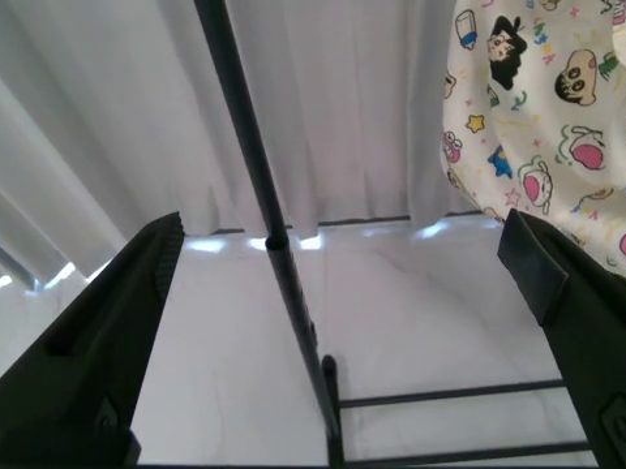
Q: From this vantage point, how far off is the point at column 295, row 34? (Unit: m) Leave out the unit.
A: 1.01
Q: how about the point at column 51, row 274, is it farther than 2.9 meters from the camera
Answer yes or no.
A: No
Q: Which is nearer to us in this shot, the point at column 612, row 198 or the point at column 468, row 252?
A: point at column 612, row 198
Q: Judging from the image, how far is the point at column 295, row 34 from the point at column 528, row 448? (Unit: m) Leave out the unit.
A: 1.12
